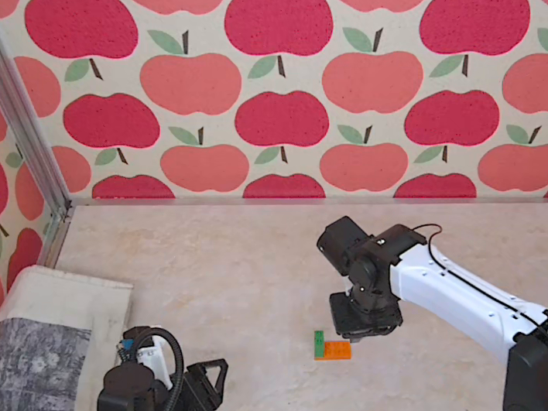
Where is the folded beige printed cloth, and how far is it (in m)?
(44, 354), 0.927 m
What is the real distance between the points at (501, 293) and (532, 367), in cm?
9.7
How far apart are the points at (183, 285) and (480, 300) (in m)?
0.661
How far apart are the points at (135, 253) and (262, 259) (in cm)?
26.1
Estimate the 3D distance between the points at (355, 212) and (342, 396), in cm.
43.1
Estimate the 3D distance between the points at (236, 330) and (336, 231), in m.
0.349
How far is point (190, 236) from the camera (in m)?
1.188
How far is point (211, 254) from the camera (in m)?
1.161
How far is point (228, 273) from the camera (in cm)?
112.4
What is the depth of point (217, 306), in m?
1.064
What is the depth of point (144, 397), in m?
0.637
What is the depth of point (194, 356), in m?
0.997
